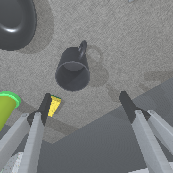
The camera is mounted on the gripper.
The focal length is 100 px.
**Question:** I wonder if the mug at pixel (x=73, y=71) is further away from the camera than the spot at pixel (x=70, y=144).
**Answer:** no

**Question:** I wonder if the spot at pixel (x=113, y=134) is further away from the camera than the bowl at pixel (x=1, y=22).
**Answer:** yes

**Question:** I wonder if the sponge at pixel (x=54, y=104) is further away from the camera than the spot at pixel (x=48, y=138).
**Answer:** no

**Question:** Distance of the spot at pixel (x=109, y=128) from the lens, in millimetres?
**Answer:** around 2021 mm

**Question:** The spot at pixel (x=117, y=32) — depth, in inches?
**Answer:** around 11.9 in

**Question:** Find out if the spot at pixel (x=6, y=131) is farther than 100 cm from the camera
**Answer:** yes

